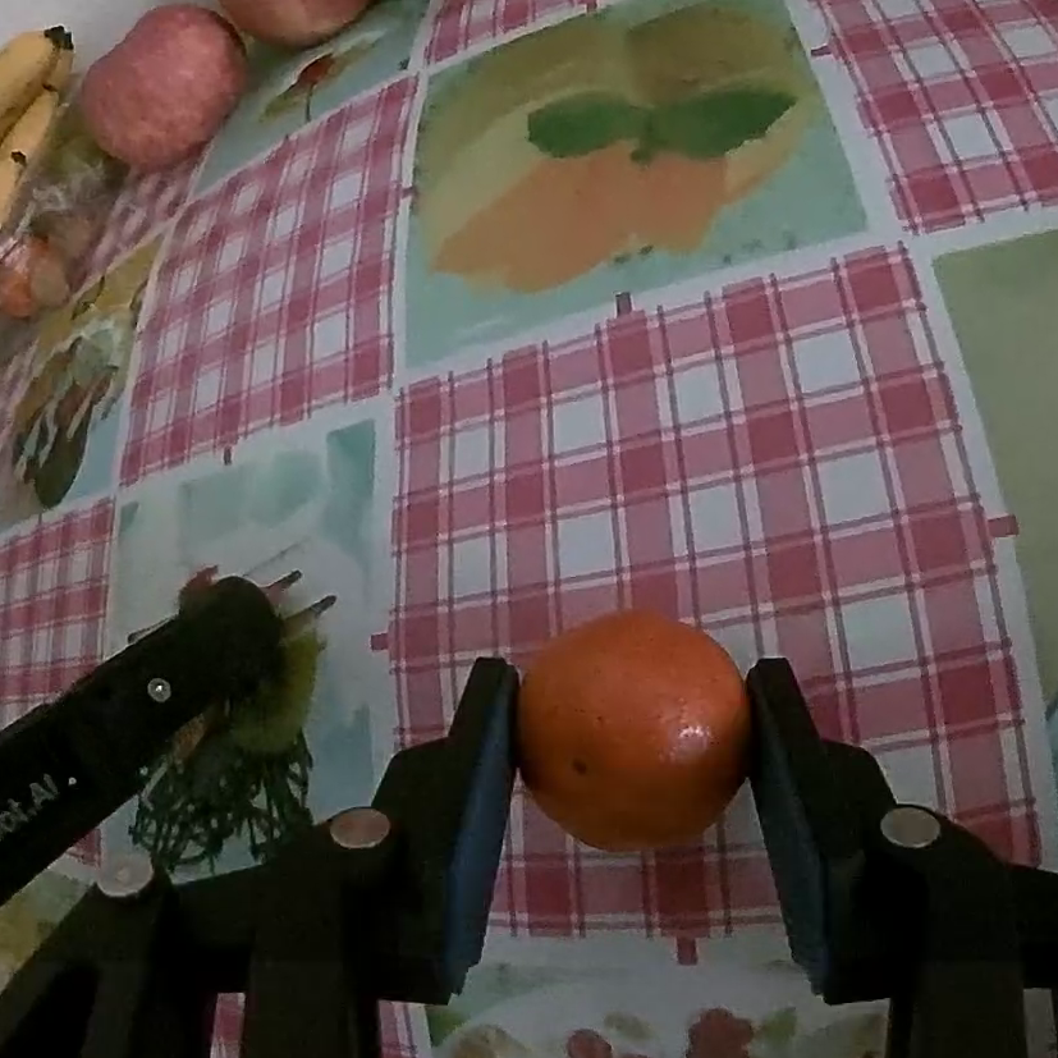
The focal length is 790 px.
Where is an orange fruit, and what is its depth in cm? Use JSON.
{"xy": [630, 729], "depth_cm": 10.1}
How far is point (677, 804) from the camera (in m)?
0.103
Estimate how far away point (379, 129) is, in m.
0.228
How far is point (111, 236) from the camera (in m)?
0.304
